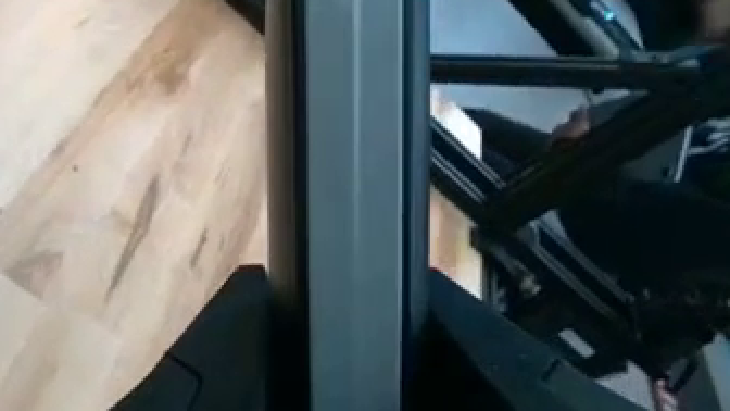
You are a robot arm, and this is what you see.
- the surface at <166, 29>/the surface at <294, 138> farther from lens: The surface at <166, 29>
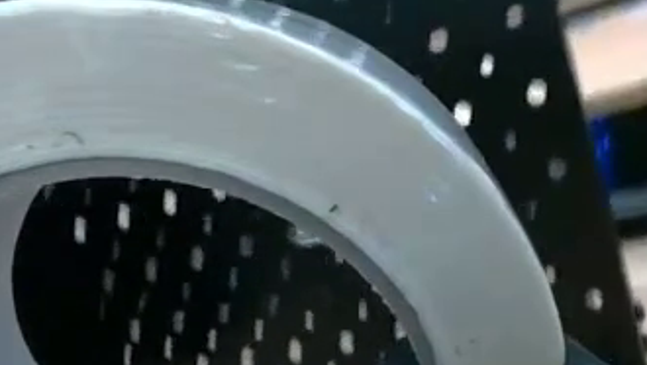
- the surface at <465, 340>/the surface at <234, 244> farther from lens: The surface at <234, 244>
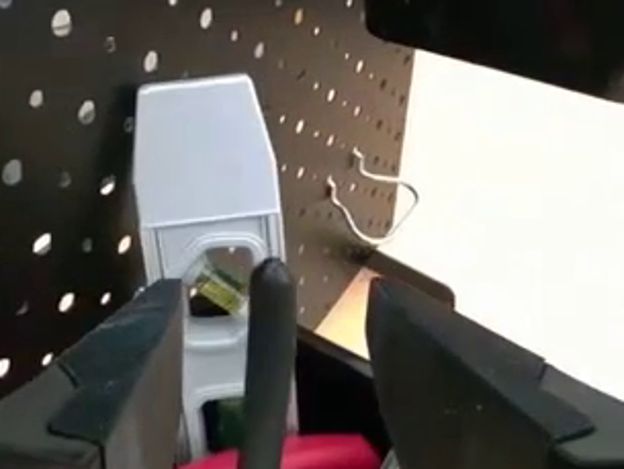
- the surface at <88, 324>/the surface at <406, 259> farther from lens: The surface at <406, 259>
